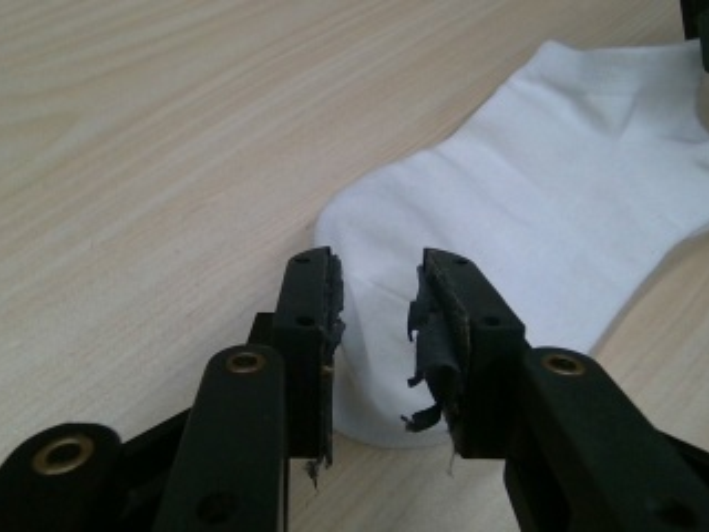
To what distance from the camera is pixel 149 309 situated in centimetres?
13.4

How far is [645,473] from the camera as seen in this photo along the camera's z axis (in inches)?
2.08

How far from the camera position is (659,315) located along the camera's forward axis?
0.160 m

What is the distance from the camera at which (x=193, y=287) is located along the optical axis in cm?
14.0

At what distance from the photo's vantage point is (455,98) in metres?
0.198

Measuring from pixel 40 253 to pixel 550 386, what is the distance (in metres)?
0.140

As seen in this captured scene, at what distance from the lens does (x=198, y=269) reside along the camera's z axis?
5.62 inches

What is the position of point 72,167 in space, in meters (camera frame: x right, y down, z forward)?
(-0.093, -0.032, 0.154)

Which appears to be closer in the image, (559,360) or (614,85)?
(559,360)

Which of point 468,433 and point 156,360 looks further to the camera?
point 156,360

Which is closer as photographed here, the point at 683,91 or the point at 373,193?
the point at 373,193

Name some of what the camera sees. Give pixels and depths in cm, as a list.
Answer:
- sock (552, 189): 17.9 cm

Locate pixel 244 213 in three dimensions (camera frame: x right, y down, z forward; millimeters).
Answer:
(-36, -17, 155)

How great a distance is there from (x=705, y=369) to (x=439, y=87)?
0.452 feet

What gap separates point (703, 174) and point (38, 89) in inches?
9.79

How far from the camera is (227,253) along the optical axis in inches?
5.78

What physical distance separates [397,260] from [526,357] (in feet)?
0.239

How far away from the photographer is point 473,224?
0.537ft
